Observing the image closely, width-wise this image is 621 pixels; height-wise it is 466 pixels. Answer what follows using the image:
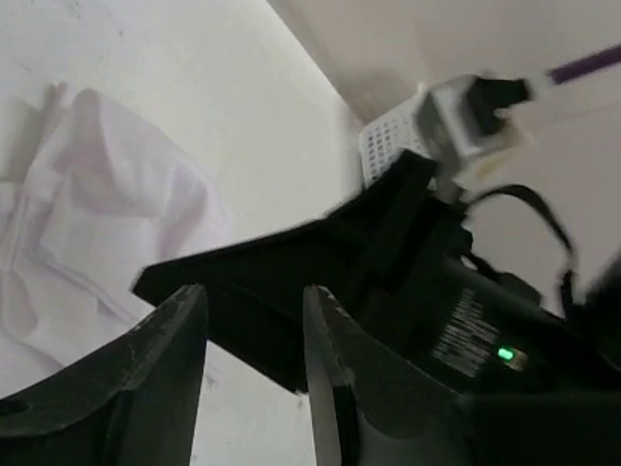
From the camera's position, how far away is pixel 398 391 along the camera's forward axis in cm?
8.0

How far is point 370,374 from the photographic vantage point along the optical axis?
88 millimetres

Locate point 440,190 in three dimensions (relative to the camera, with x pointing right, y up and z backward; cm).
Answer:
(4.8, 1.6, -22.3)

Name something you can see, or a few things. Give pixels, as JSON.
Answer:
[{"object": "basket", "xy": [385, 147]}]

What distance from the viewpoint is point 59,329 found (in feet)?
0.966

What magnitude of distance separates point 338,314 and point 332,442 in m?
0.031

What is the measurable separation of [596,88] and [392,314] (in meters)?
0.783

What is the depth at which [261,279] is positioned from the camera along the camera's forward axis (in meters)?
0.226

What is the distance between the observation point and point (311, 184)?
651 millimetres

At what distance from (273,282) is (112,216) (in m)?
0.161

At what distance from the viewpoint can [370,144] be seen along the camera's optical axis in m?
0.829

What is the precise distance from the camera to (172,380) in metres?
0.112

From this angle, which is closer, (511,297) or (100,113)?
(511,297)

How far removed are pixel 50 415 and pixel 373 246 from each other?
16.0 centimetres

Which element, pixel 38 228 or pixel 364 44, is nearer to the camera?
pixel 38 228

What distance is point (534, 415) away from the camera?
0.034 meters

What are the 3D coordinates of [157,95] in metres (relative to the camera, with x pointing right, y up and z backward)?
(-0.110, 0.099, -0.416)

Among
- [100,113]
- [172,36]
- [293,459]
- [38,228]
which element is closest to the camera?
[38,228]
